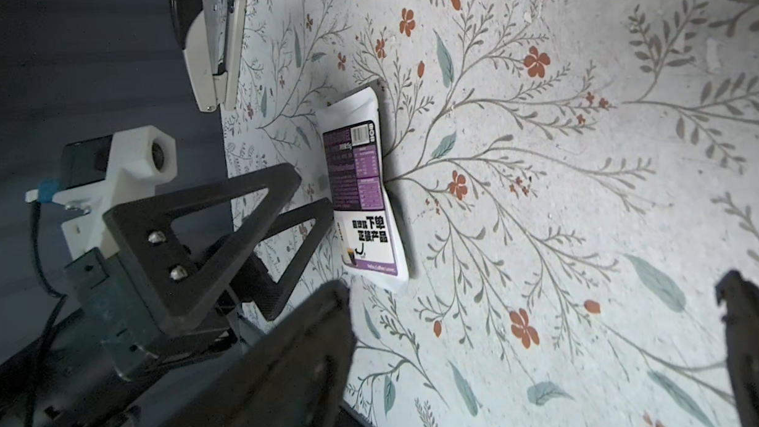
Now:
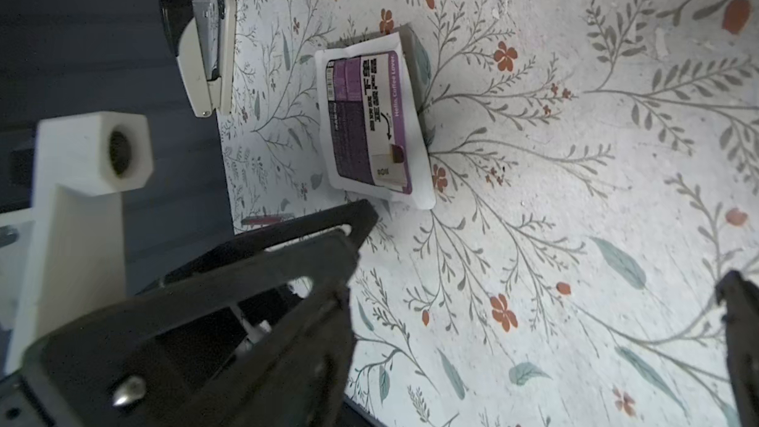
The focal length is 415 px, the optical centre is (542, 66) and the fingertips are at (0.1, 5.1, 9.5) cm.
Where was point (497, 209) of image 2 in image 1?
[521, 220]
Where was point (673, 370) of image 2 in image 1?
[713, 400]
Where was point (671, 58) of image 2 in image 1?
[723, 71]
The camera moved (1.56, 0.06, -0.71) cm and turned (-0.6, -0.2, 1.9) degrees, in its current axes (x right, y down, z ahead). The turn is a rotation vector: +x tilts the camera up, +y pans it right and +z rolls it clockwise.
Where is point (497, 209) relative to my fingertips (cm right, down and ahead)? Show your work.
In image 1: (521, 220)
Lens distortion: small
Corrected for the turn = (521, 220) rotated by (0.6, 0.2, -1.9) degrees = (528, 216)
Disparity in x = 528 − 497 = 31 px
Pixels from centre = 528 − 542 = -14 px
Depth = (focal length × move right − pixels from centre × move ahead) / disparity = (415 × 1.56 − (-14) × (-0.71)) / 31 = (647.4 − 9.94) / 31 = 637.46 / 31 = 20.6 cm
Right of the camera ≈ -2.2 cm
Down from the camera ≈ 6.6 cm
From the fingertips = (right, down, depth) − fingertips = (-2.2, 6.6, 20.6) − (0.1, 5.1, 9.5) = (-2.3, 1.5, 11.1) cm
Between the fingers? no
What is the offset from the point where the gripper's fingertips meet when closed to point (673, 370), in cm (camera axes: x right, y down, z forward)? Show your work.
In image 1: (713, 400)
Lens distortion: small
Corrected for the turn = (713, 400) rotated by (0.6, 0.2, -1.9) degrees = (724, 388)
Disparity in x = 724 − 673 = 51 px
Pixels from centre = 724 − 542 = 182 px
Depth = (focal length × move right − pixels from centre × move ahead) / disparity = (415 × 1.56 − 182 × (-0.71)) / 51 = (647.4 − (-129.22)) / 51 = 776.62 / 51 = 15.2 cm
Right of the camera ≈ 4.8 cm
Down from the camera ≈ 10.4 cm
From the fingertips = (right, down, depth) − fingertips = (4.8, 10.4, 15.2) − (0.1, 5.1, 9.5) = (4.7, 5.3, 5.7) cm
Between the fingers? no
